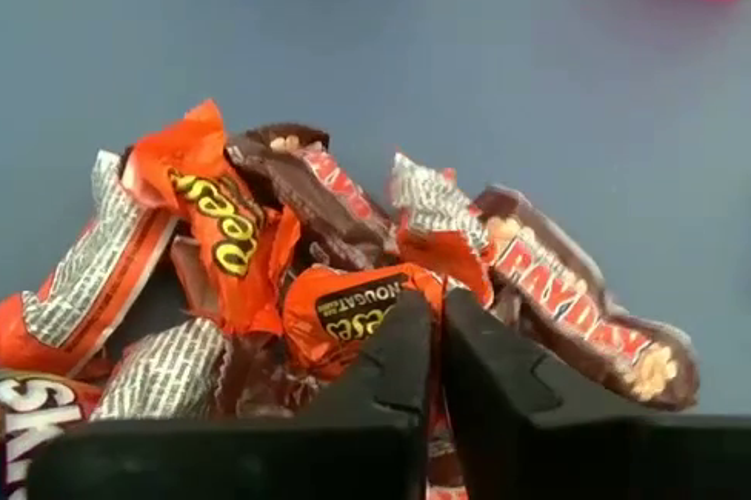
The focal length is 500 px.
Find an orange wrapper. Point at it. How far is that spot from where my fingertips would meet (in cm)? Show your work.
Where the fingertips would meet: at (435, 311), depth ≈ 10.9 cm
Orange wrapper: at (183, 179), depth ≈ 13.3 cm
Forward = object depth - fingertip depth = 13.3 - 10.9 = 2.4 cm
Right of the fingertips ≈ -6.5 cm
Down from the fingertips ≈ -3.1 cm
Straight-line distance = √(forward² + right² + down²) = √(2.4² + (-6.5)² + (-3.1)²) = 7.6 cm
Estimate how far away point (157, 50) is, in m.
0.205
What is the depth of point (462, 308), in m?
0.095
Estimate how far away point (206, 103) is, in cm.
15.1
